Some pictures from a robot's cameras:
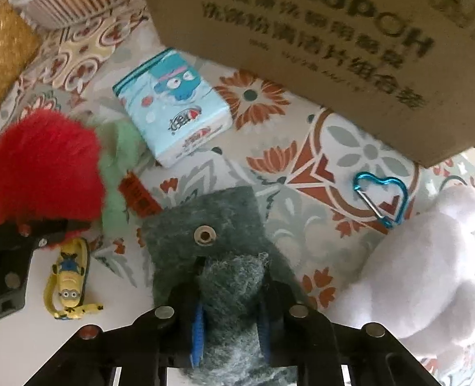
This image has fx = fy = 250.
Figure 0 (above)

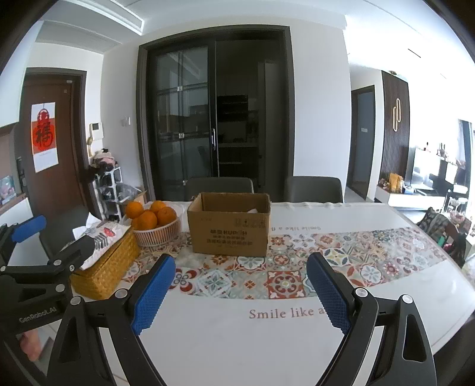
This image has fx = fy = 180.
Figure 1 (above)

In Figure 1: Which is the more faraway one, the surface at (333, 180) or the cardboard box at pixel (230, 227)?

The surface at (333, 180).

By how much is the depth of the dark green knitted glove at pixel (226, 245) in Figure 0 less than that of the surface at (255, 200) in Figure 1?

487 millimeters.

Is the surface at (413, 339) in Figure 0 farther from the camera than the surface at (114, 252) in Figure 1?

Nope.

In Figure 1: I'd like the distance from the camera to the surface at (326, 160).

1596 millimeters.

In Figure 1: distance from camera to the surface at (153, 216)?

555 millimeters.

